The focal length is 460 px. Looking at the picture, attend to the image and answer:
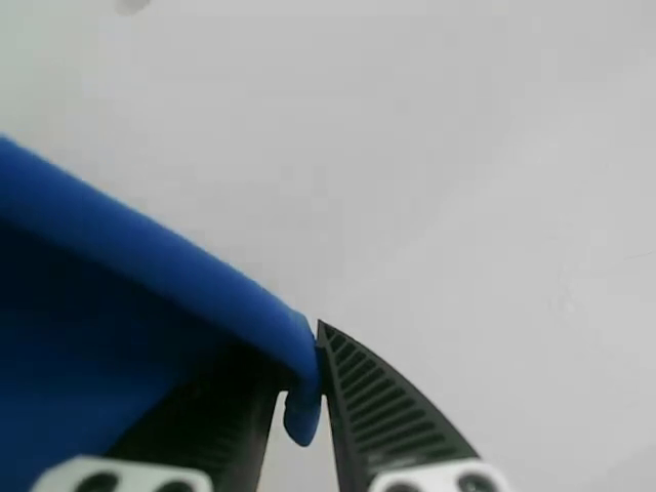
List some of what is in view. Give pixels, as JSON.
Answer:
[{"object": "blue shirt", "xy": [123, 327]}]

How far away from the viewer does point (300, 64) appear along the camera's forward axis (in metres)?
0.523

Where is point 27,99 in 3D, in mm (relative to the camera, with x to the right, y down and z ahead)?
(-322, -152, 478)

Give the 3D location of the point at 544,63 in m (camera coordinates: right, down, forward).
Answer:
(0.218, -0.194, 0.490)

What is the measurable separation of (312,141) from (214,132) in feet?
0.377

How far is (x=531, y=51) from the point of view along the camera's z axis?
0.487 meters

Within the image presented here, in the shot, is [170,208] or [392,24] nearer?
[392,24]

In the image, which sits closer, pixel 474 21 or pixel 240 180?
pixel 474 21

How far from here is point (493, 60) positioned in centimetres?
49.3

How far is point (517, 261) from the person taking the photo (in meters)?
0.534

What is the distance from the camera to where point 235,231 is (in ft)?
1.877

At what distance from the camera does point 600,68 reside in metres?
0.486

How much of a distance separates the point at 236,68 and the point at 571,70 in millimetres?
361

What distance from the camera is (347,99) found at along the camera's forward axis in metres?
0.526

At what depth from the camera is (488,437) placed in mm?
563

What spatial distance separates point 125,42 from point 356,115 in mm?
254

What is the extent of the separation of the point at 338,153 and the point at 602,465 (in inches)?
19.22
